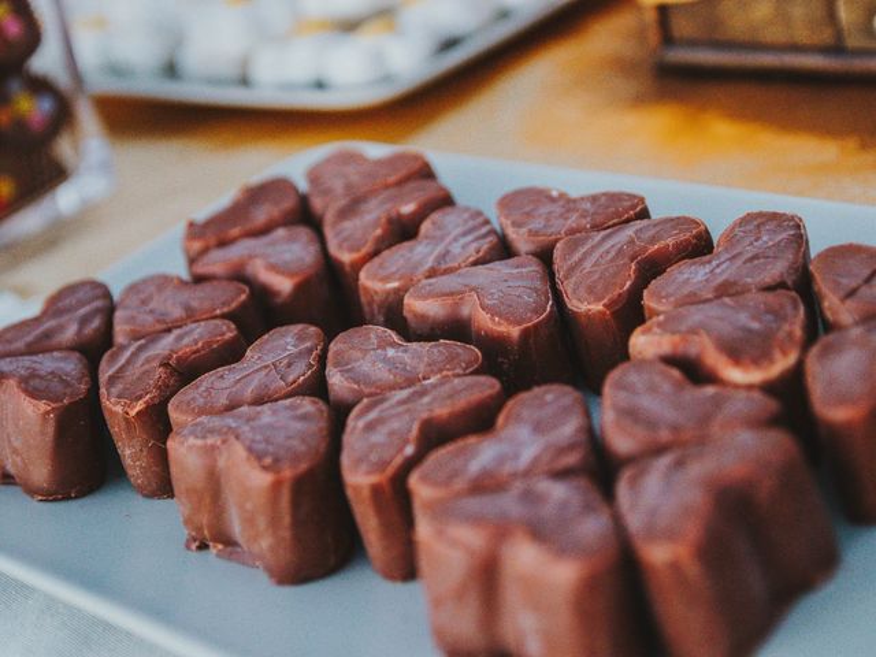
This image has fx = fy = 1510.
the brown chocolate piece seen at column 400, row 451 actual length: 3 cm.
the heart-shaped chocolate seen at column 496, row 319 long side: 3 cm.
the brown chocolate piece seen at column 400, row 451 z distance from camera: 25 cm.
